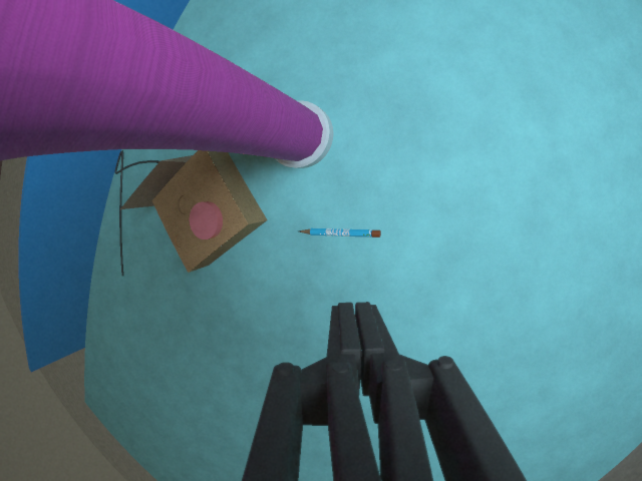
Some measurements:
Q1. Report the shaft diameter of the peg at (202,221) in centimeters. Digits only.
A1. 5.1

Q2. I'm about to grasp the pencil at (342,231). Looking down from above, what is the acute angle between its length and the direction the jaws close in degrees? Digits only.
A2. 0

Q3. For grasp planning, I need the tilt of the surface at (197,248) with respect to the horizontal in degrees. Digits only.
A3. 0

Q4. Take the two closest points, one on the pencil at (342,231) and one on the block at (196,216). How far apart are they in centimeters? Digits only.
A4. 5.0

